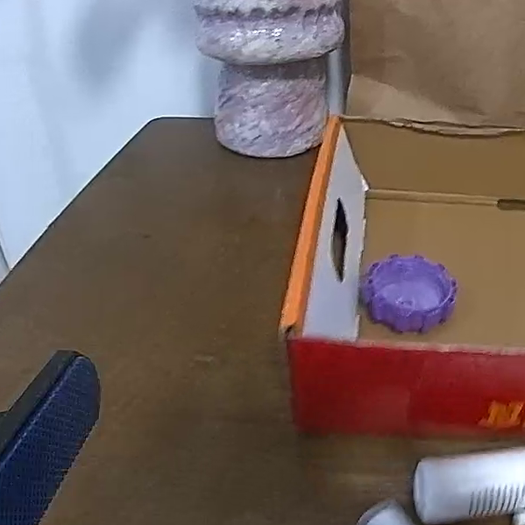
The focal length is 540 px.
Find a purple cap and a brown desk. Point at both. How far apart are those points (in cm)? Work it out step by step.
Purple cap: at (407, 288), depth ≈ 30.1 cm
Brown desk: at (170, 271), depth ≈ 34.9 cm
Offset across the image ≈ 15.0 cm
Depth offset = 34.9 - 30.1 = 4.8 cm
Total distance = √(offset across the image² + depth offset²) = √(15.0² + 4.8²) = 15.7 cm
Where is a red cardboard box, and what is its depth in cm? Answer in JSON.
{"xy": [505, 394], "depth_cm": 21.1}
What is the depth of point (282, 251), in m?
0.368
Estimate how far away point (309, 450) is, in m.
0.233
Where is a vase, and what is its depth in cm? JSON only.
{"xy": [267, 25], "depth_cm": 41.2}
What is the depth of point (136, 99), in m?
0.598
